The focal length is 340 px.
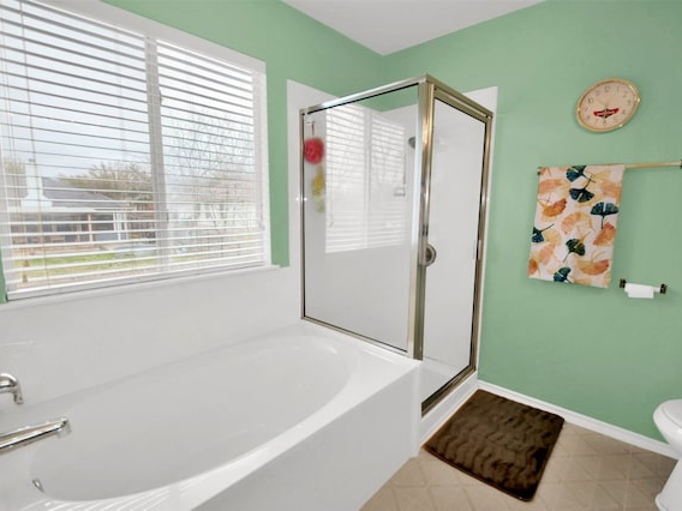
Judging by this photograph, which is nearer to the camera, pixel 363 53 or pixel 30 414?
pixel 30 414

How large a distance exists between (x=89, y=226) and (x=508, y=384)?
8.55 feet

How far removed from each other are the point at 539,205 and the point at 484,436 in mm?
1387

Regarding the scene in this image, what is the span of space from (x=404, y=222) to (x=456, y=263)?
0.60 meters

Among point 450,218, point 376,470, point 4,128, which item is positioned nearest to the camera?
point 4,128

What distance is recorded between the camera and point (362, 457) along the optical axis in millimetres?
1432

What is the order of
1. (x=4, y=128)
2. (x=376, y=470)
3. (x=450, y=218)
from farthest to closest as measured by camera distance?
1. (x=450, y=218)
2. (x=376, y=470)
3. (x=4, y=128)

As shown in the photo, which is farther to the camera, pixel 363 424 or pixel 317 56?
pixel 317 56

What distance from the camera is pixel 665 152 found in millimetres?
1688

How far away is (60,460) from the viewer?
118 cm

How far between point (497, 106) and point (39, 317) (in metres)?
2.64

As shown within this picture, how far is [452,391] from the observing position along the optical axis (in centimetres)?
219

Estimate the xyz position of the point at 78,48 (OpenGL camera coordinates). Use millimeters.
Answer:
(-1064, 839, -1341)

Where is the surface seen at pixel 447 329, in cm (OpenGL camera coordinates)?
(73, -51, -233)

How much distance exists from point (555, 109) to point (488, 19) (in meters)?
0.73

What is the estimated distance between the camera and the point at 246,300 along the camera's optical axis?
1.95 meters

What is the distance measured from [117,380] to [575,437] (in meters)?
2.45

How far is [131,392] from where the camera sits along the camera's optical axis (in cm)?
146

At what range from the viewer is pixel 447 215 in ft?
7.20

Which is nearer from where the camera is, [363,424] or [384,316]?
[363,424]

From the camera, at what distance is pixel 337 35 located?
230 centimetres

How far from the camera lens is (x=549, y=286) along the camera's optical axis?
83.0 inches

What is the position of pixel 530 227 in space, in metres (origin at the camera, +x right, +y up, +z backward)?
(1.18, 0.18, -2.14)
